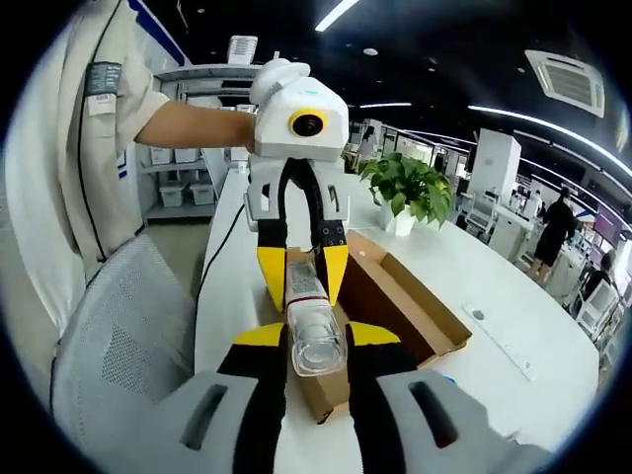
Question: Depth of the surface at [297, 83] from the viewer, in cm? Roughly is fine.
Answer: 13 centimetres.

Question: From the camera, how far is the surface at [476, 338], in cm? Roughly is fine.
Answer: 31 centimetres.

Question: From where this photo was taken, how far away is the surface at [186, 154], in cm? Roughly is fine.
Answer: 187 centimetres.

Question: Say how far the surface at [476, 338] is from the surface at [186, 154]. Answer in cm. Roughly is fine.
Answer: 262 centimetres.

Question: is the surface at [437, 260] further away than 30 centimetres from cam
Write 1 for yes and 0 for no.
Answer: 1

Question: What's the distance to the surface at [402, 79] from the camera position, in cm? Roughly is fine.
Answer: 303 centimetres.

